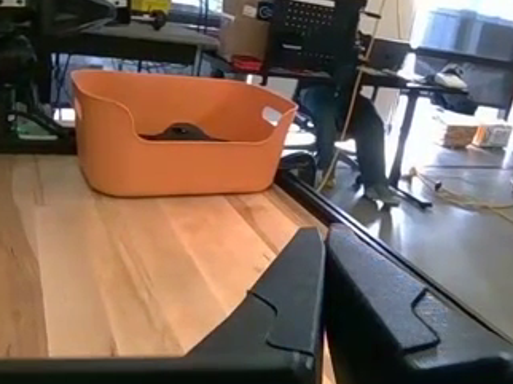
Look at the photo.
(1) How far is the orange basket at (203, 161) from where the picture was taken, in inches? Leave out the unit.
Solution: 24.6
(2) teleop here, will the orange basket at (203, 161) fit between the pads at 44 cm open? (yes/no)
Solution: Yes
